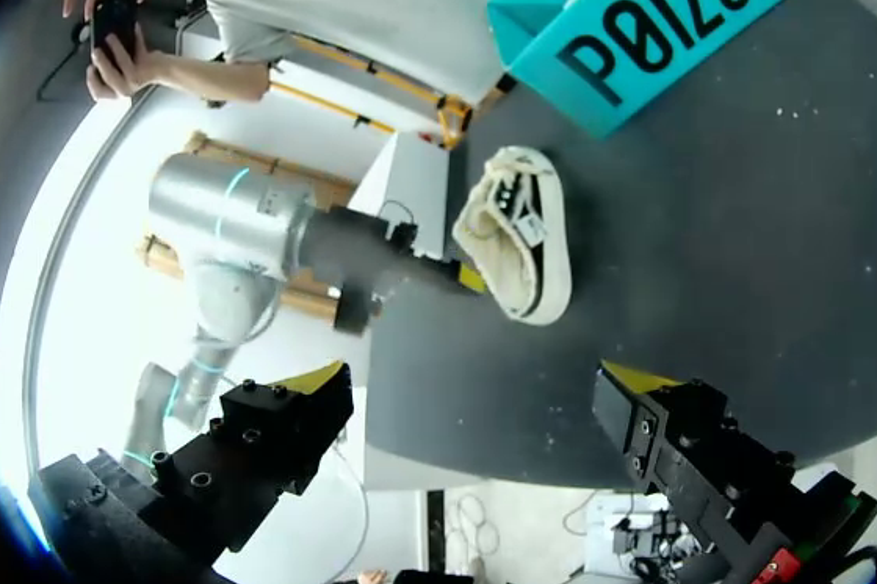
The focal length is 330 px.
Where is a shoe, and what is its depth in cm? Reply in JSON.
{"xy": [511, 224], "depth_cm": 35.4}
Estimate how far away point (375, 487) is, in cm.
101.8
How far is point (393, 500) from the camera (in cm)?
135.5
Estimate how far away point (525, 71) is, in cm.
30.1
